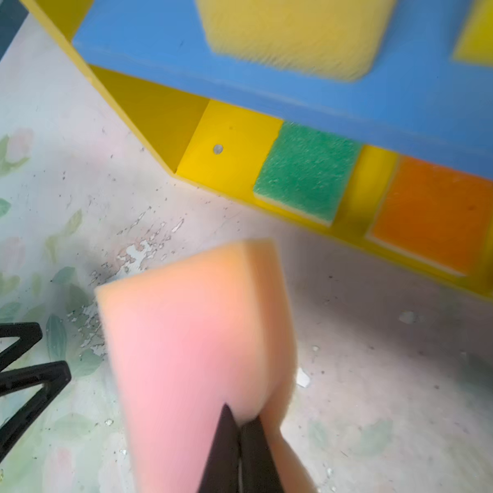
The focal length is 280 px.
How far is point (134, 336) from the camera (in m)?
0.11
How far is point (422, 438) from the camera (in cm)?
20.0
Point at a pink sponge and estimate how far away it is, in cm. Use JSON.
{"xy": [197, 322], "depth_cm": 10.3}
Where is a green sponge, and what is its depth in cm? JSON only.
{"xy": [309, 163], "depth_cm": 22.6}
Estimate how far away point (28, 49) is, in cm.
37.6
